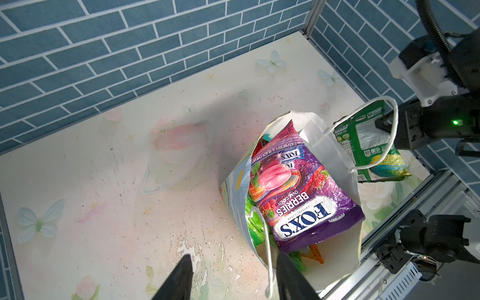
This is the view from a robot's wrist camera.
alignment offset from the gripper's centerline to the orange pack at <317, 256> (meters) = 0.135 to the right, then 0.154 down
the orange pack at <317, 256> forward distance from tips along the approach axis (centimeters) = 11.5
